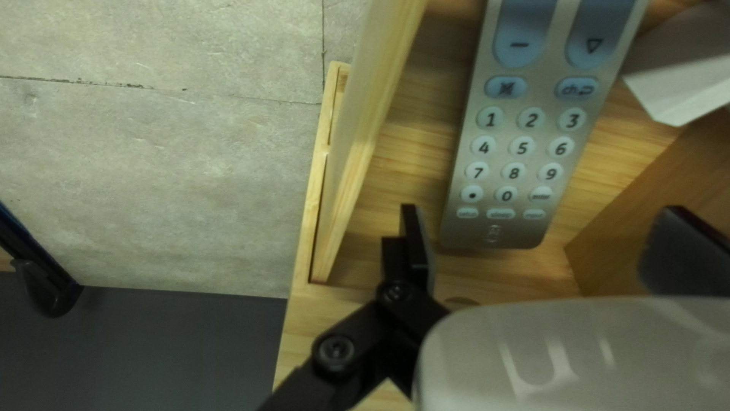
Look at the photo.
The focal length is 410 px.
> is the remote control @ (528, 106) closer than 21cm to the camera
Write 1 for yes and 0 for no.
1
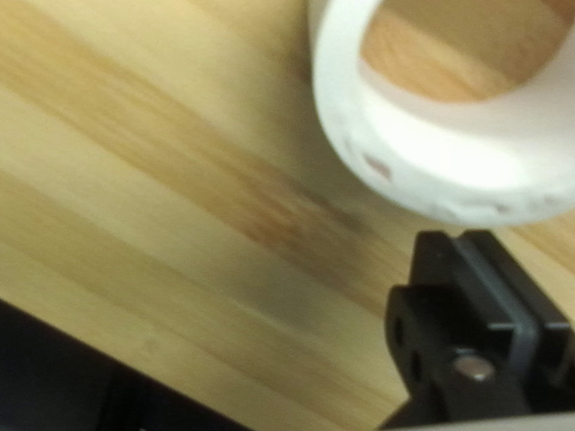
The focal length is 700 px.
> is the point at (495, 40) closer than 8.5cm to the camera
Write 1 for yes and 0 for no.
0
